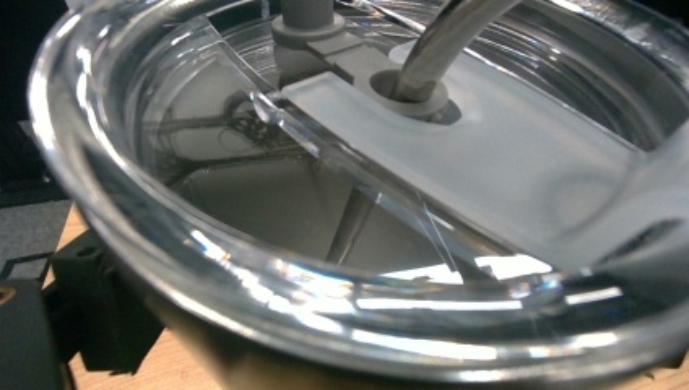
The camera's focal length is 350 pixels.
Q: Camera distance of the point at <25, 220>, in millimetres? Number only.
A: 1067
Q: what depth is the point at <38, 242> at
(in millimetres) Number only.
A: 1014
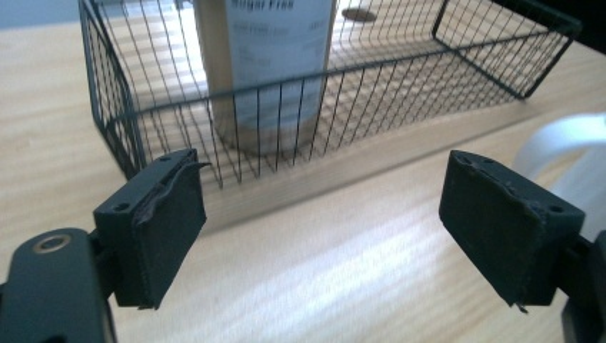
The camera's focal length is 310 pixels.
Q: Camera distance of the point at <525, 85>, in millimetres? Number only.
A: 334
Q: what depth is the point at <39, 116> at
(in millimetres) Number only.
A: 251
